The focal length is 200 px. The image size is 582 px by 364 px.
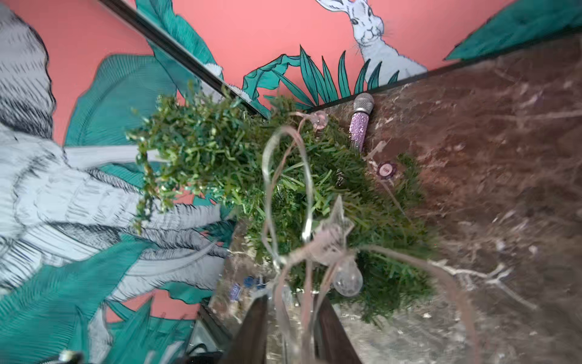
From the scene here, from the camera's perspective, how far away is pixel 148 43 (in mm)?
637

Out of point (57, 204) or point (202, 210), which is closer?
point (57, 204)

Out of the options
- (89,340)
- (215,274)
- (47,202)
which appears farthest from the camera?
(215,274)

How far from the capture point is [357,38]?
18.74 inches

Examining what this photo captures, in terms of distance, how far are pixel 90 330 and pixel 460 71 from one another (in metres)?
1.088

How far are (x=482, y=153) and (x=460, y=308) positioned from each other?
23.9cm

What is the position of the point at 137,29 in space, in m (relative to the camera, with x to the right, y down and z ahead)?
(-0.452, -0.439, 0.609)

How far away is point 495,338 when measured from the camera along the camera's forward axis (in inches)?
10.61

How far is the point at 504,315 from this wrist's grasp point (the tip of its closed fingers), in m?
0.355

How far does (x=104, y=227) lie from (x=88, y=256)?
0.079m

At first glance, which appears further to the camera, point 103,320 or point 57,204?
point 103,320

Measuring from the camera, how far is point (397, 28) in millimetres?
432

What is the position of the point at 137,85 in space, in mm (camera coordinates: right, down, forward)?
(-458, -286, 617)

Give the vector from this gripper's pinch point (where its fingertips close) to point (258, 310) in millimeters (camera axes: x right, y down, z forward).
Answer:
(-12, -6, -16)

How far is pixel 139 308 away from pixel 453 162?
2.972 feet

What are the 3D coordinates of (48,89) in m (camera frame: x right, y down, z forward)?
(-0.582, -0.221, 0.495)

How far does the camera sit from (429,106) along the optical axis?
1.429 feet

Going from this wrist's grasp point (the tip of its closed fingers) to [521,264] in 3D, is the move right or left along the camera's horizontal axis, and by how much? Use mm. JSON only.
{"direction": "right", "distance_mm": 316}

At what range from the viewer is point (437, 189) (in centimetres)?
37.3

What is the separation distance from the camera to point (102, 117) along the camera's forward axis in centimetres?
56.2

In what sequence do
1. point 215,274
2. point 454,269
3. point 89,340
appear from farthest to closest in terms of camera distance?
1. point 215,274
2. point 89,340
3. point 454,269

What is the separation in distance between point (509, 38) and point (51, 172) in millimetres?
1033

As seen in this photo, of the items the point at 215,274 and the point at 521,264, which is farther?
the point at 215,274

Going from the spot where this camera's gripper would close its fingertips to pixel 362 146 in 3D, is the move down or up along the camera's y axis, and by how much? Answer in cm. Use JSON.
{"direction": "up", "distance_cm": 14.3}

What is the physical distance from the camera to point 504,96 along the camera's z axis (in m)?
0.352

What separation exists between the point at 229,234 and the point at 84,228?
43.7 centimetres

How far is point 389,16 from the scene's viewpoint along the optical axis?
416 mm
